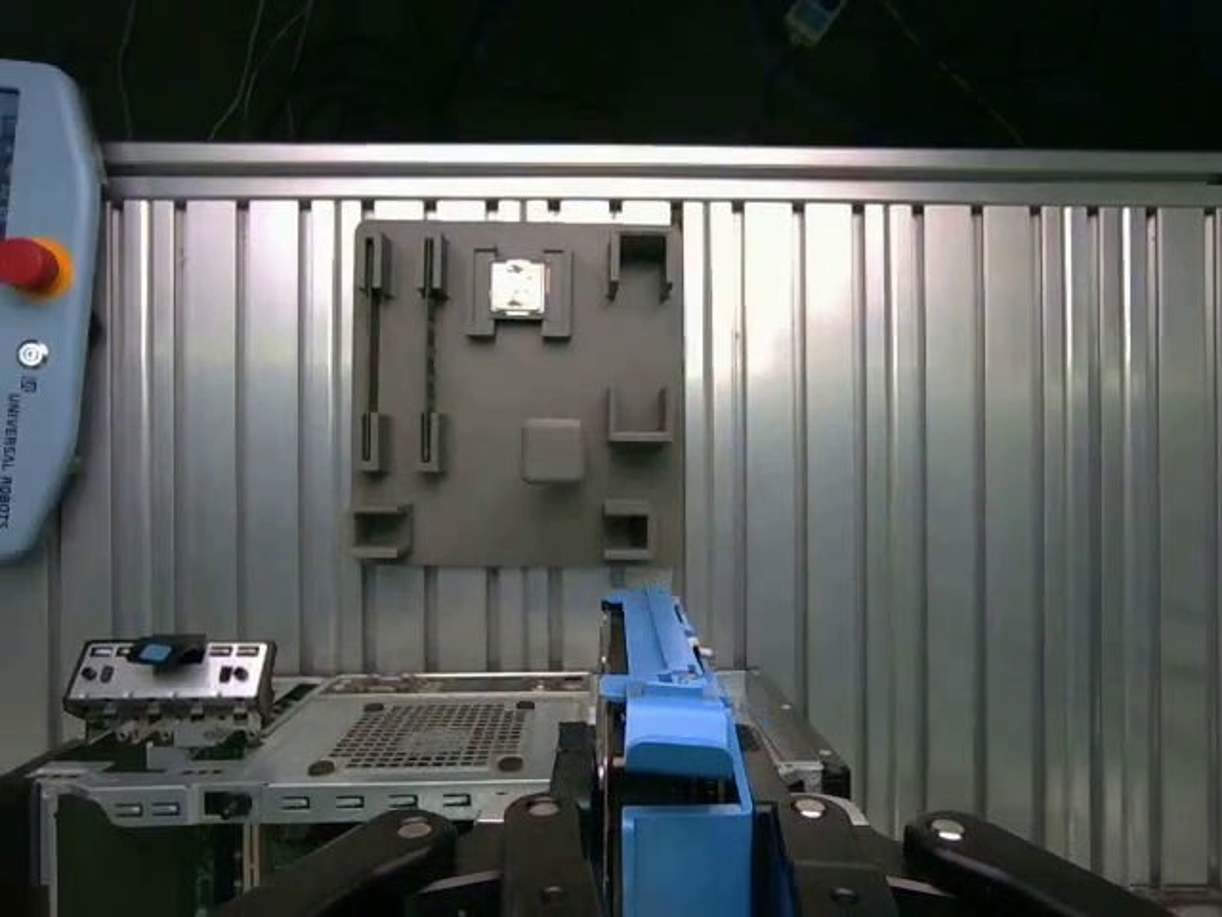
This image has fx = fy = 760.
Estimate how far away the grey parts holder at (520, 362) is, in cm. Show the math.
Physical size ≈ 21.5 cm
Edges: (517, 567), (520, 225)
Size in the image = √((520 − 517)² + (567 − 225)²) = 342 px
Distance = focal length × physical size ÷ size in the image = 760 × 21.5 ÷ 342 = 47.8 cm
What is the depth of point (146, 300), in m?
0.477
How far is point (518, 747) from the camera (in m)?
0.347
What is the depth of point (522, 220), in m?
0.484
